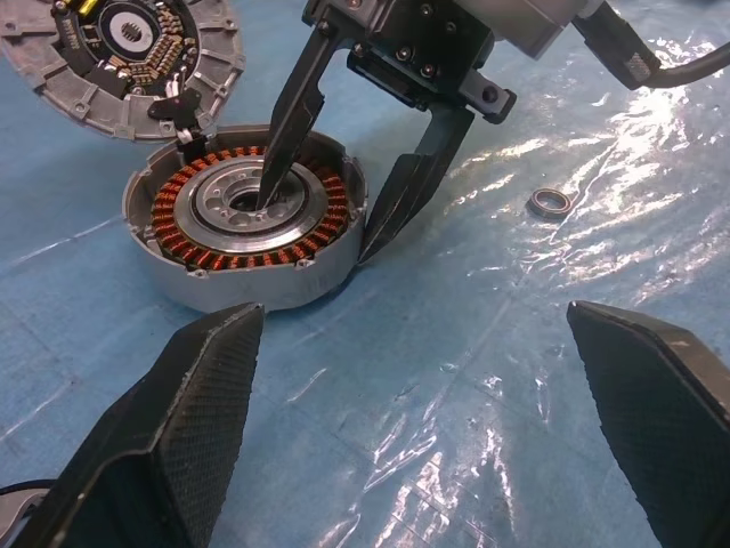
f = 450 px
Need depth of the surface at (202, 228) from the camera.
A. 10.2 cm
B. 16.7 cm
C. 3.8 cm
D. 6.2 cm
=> B
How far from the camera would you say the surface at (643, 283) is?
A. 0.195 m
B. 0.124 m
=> A
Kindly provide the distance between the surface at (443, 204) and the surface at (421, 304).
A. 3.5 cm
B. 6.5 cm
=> B
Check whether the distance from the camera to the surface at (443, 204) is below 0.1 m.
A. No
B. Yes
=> A
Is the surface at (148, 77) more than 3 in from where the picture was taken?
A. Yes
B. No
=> A
